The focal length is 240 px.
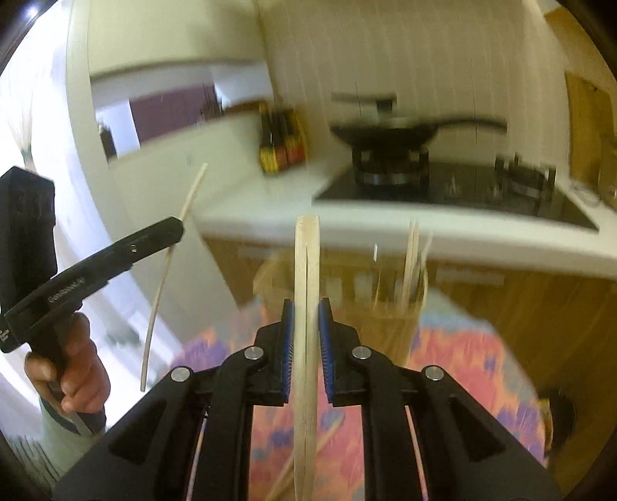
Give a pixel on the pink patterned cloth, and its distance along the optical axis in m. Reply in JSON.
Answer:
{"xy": [462, 346], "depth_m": 0.281}

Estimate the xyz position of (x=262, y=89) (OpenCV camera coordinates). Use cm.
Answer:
(-20.0, -72.6, 87.3)

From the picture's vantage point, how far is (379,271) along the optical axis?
0.271m

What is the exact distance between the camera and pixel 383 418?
5.0 cm

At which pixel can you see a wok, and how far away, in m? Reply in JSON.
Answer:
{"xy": [385, 133], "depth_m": 0.469}

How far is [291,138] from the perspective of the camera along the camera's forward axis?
2.757 feet

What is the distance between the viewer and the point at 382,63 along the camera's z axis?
2.113 feet

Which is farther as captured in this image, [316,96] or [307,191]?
[316,96]

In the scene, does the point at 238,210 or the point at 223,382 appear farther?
the point at 238,210

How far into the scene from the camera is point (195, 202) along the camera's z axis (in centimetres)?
63.5

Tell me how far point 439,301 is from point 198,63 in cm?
97.7

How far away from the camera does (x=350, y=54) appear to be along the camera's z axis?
26.37 inches

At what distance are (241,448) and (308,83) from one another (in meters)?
1.075

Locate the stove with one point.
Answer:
[455,184]

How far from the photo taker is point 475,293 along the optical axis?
38.5cm

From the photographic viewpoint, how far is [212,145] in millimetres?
661

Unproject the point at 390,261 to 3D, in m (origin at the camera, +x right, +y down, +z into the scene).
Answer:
(0.095, 0.012, 0.259)

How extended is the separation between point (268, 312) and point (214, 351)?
0.575 ft

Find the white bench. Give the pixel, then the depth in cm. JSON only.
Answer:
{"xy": [443, 227], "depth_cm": 35.7}

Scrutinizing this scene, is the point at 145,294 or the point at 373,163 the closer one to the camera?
the point at 145,294

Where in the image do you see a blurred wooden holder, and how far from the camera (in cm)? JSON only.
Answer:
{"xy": [393, 320], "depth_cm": 21.2}

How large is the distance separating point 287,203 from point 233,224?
144mm
